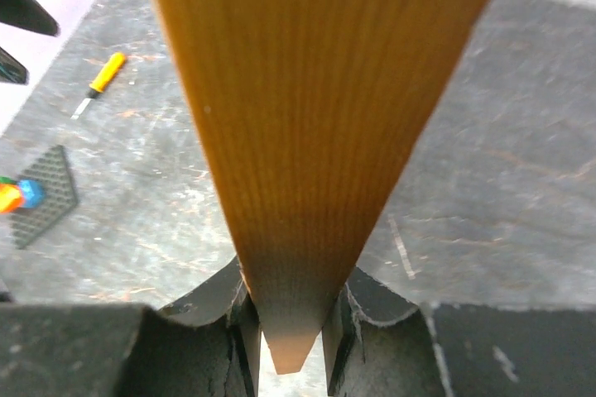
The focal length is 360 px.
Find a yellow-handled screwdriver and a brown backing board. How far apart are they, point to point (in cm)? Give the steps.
Yellow-handled screwdriver: pixel (117, 59), depth ≈ 59.4 cm
Brown backing board: pixel (314, 76), depth ≈ 4.1 cm
Gap across the image ≈ 37.4 cm
Depth gap = 59.4 − 4.1 = 55.3 cm
Straight-line distance = √(gap across the image² + depth gap²) = √(37.4² + 55.3²) = 66.8 cm
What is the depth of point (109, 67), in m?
0.592
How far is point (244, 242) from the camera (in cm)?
6.8
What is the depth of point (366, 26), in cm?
3.7
